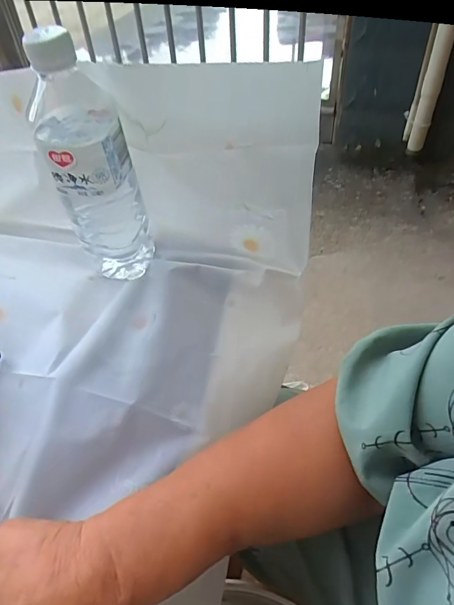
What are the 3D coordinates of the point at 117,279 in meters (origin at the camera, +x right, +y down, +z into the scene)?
(-0.108, -0.023, 0.434)

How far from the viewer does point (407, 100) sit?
57.93 inches

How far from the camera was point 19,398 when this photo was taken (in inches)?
13.72

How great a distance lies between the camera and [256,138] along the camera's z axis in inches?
13.12

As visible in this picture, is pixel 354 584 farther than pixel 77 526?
Yes

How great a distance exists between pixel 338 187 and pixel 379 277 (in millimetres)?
447

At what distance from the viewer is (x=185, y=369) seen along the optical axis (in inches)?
13.90

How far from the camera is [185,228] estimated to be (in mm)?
426

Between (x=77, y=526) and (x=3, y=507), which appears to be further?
(x=3, y=507)

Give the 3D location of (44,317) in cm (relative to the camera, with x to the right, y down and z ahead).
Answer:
(-16.1, 1.3, 38.7)

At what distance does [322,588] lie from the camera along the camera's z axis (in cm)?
33.3

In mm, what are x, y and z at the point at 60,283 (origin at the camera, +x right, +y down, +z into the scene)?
(-155, -17, 407)

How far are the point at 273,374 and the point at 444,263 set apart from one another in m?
0.942

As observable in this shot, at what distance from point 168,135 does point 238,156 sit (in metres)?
0.064

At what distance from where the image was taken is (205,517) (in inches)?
9.87

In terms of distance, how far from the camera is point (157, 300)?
398mm

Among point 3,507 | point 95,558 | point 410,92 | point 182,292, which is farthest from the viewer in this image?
point 410,92

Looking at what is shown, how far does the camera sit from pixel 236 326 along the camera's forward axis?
389 millimetres

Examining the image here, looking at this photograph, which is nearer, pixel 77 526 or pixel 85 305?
pixel 77 526

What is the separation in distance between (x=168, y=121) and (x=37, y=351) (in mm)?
219

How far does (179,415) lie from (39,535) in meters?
0.118

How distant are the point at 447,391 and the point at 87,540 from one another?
21.5cm

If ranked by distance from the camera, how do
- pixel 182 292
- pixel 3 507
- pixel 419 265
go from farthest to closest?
pixel 419 265, pixel 182 292, pixel 3 507
